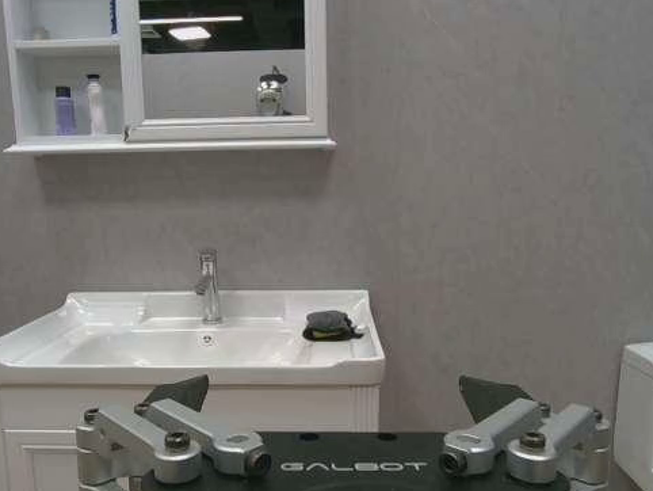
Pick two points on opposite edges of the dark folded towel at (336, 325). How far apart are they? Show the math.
Actual size ≈ 11.8 cm
Edges: (305, 325), (356, 325)
Size in the image = 356 - 305 = 51 px
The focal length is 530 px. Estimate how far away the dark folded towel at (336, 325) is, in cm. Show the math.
Depth = focal length · actual size / size in the image = 530 · 11.8 / 51 = 122.6 cm
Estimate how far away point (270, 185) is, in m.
1.355
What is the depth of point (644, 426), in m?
1.267
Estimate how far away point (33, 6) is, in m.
1.292
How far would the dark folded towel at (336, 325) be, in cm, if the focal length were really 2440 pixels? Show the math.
Depth = focal length · actual size / size in the image = 2440 · 11.8 / 51 = 564.5 cm
